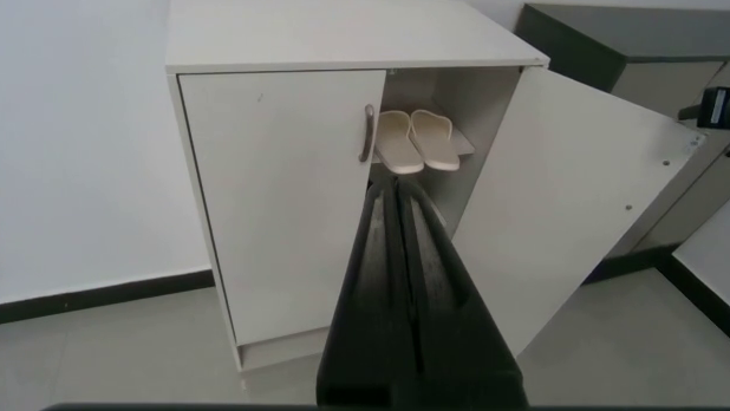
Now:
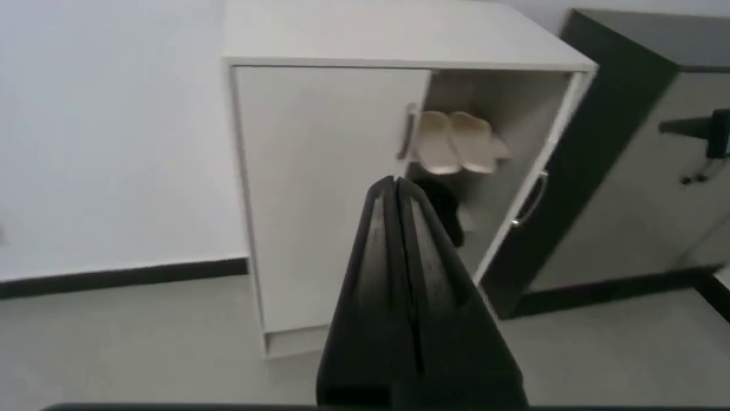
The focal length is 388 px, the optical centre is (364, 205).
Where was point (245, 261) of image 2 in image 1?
[209, 273]
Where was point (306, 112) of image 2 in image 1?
[261, 119]
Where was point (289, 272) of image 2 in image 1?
[258, 282]
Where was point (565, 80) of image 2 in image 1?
[520, 74]
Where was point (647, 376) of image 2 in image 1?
[617, 355]
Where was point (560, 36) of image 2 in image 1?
[514, 31]
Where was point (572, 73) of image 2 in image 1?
[526, 67]
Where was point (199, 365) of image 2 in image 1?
[170, 384]
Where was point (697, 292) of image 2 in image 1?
[659, 272]
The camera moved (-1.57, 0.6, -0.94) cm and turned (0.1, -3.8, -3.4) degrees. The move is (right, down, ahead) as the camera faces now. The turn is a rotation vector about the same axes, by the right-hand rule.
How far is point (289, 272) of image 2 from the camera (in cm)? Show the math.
Match in image 1: (258, 282)
Lens distortion: small
Corrected for the turn = (258, 282) rotated by (-0.1, 3.8, 3.4) degrees = (281, 276)
Shift in x = 281 − 289 = -8 px, too small to triangulate
Depth ≈ 73.2 cm
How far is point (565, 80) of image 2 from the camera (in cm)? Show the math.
Match in image 1: (520, 74)
Lens distortion: small
Corrected for the turn = (520, 74) rotated by (-0.1, 3.8, 3.4) degrees = (558, 81)
Shift in x = 558 − 565 = -7 px, too small to triangulate
Depth ≈ 60.6 cm
